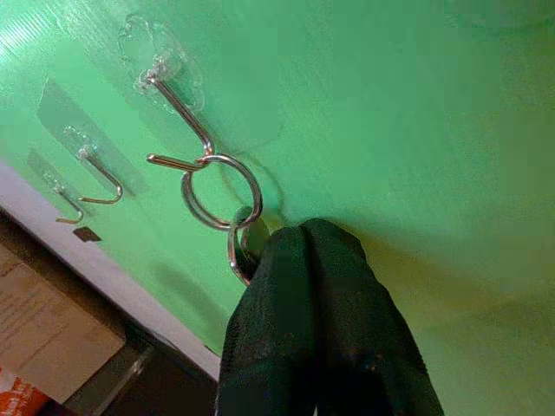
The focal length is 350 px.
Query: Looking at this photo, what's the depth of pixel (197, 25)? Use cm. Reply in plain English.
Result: The range from the camera to pixel (197, 25) is 7 cm.
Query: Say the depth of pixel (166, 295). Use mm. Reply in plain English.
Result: The range from the camera to pixel (166, 295) is 312 mm.
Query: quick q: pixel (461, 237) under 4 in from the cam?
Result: yes
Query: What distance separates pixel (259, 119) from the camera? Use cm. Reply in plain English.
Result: The estimated depth of pixel (259, 119) from the camera is 8 cm.
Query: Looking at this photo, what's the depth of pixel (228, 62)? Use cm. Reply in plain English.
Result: The camera is separated from pixel (228, 62) by 8 cm.
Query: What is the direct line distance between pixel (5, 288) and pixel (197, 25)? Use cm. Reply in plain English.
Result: The estimated distance from pixel (197, 25) to pixel (5, 288) is 77 cm.
